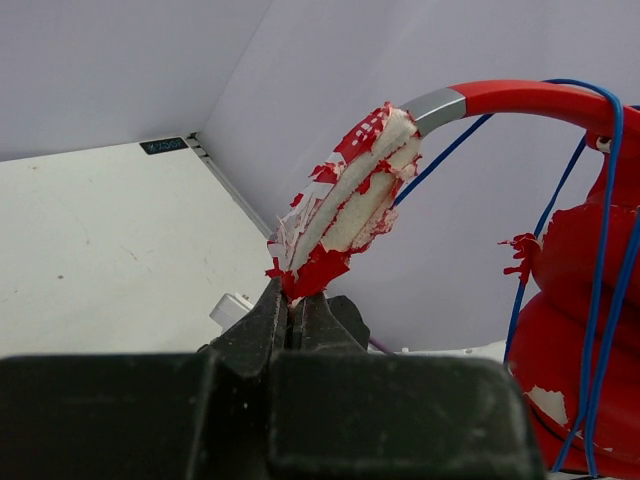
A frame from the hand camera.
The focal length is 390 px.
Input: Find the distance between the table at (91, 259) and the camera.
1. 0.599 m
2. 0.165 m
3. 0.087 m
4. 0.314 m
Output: 1
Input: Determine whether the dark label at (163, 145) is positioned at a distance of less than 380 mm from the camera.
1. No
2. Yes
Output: 1
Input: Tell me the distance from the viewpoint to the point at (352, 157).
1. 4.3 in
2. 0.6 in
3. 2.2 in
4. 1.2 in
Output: 1
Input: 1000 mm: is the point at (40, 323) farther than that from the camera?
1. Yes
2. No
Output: 2
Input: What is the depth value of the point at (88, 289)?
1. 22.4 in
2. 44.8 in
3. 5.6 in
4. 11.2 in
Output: 1
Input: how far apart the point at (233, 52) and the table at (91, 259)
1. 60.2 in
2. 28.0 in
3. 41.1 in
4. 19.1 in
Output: 4
